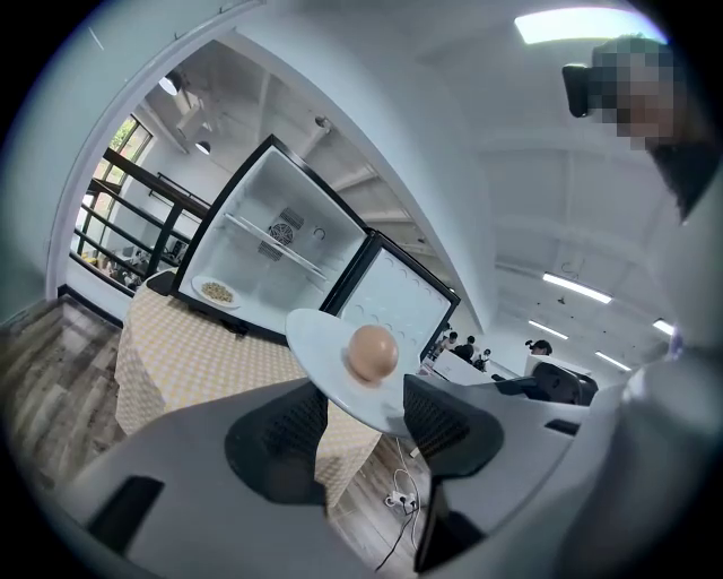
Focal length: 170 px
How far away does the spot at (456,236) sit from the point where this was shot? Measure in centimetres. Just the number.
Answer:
228.7
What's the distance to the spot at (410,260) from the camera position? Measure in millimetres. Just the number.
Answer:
560
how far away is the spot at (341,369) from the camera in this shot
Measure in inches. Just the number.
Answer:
3.9
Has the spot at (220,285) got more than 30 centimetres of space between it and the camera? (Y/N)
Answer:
Y.
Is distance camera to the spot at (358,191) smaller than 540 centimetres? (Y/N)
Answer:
Y.
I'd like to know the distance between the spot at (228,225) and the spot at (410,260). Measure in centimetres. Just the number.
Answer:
62.4
